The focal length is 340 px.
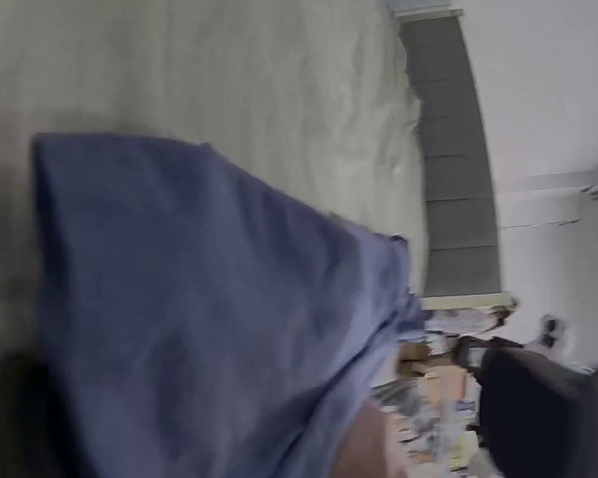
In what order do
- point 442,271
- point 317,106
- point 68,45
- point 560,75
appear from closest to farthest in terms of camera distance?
point 68,45
point 317,106
point 442,271
point 560,75

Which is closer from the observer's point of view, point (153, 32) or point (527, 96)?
point (153, 32)

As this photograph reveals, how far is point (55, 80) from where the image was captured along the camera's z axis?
0.07 m

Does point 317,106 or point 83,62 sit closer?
point 83,62

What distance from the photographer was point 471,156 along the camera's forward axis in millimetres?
1072

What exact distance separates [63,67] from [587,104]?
311.1 cm

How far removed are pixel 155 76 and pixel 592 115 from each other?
11.066 feet

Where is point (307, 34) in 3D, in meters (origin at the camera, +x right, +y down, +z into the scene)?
(0.005, -0.159, 0.234)

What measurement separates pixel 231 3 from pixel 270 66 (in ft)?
0.16

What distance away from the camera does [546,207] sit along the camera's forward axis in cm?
388.9

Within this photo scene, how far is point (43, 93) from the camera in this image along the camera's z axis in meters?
0.06

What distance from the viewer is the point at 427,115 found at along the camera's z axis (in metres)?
1.13

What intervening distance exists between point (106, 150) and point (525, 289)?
16.472 ft

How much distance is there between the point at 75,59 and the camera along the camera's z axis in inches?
2.75

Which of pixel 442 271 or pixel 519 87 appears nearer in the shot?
pixel 442 271

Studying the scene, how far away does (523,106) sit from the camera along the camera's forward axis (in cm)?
207.3

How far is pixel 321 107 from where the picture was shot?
0.872 feet

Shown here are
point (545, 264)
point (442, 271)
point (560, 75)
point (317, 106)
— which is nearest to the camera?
point (317, 106)

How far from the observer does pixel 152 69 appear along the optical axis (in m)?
0.10

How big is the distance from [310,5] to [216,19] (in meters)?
0.16

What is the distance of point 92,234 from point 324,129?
22.9cm

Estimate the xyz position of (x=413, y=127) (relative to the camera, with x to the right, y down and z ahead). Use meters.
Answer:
(0.387, -0.371, 1.064)

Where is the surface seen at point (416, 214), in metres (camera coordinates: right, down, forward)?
(0.354, -0.070, 0.994)
